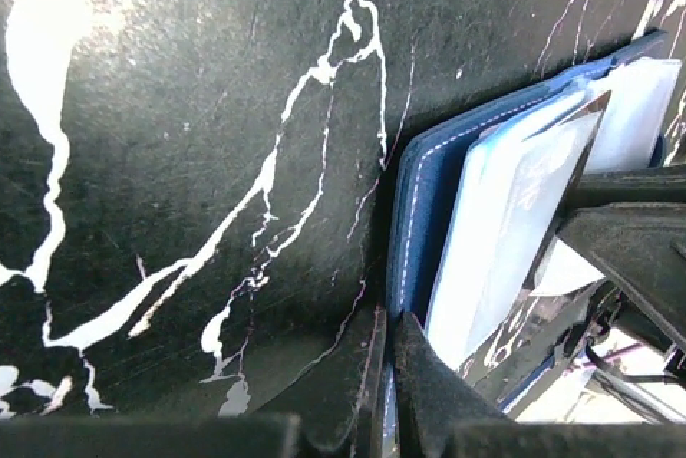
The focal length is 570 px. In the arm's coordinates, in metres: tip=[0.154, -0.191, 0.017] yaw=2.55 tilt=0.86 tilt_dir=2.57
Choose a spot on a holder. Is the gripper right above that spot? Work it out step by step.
Holder: pixel (421, 213)
Spot straight below the gripper: (376, 309)
Error right in the image ~ 0.008 m
Error up in the image ~ 0.035 m
Image right, in the arm's axes = (cos(yaw), sin(yaw)) = (cos(2.55), sin(2.55)) = (-0.830, 0.558)
Image up, in the arm's axes = (-sin(yaw), cos(yaw)) = (-0.558, -0.830)
Move = error right * image right + error up * image up = 0.008 * (-0.830, 0.558) + 0.035 * (-0.558, -0.830) = (-0.026, -0.025) m
New position = tip + move = (0.154, -0.191) + (-0.026, -0.025) = (0.128, -0.216) m
Length of the move = sqrt((-0.026)**2 + (-0.025)**2) = 0.036 m
Lined up (within 0.02 m)? 0.036 >= 0.02, so no
